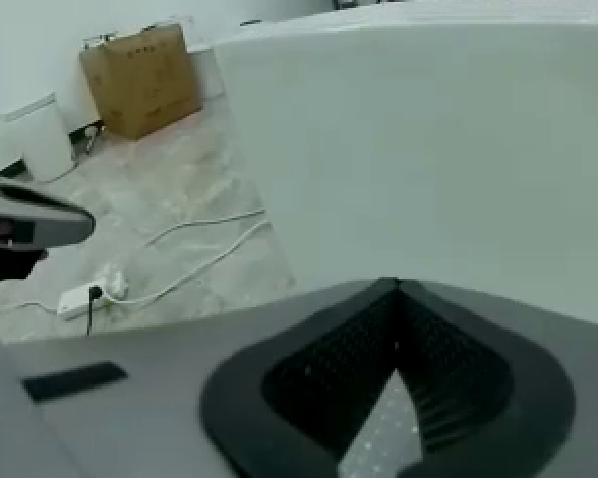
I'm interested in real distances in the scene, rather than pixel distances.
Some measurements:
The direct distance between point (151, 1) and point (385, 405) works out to 3248 mm.
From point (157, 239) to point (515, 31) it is 1128 mm.
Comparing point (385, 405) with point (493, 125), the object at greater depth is point (385, 405).
